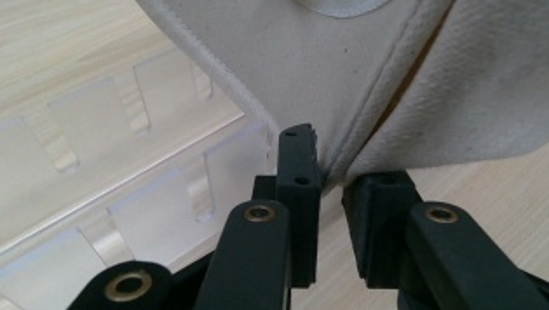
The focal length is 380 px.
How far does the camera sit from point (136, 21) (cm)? 31.0cm.
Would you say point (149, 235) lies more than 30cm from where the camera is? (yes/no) No.
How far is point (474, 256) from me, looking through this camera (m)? 0.060m.
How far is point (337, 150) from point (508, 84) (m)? 0.039m.
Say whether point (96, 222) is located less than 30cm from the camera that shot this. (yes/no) Yes.
